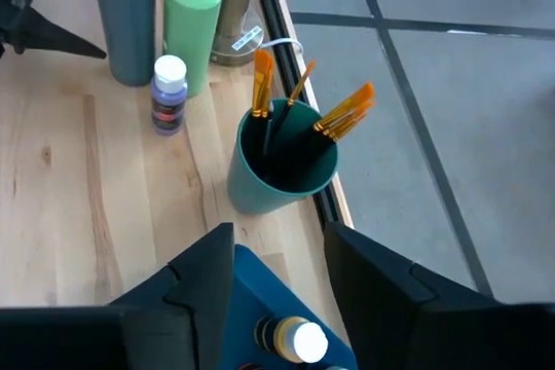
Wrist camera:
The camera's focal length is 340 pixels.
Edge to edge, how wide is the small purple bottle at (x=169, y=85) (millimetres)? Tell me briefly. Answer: The small purple bottle at (x=169, y=85) has a width of 31 mm.
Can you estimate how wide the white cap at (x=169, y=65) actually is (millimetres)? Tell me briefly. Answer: In reality, the white cap at (x=169, y=65) is 25 mm wide.
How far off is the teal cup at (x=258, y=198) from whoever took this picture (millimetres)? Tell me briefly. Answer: The camera sees the teal cup at (x=258, y=198) at a depth of 290 mm.
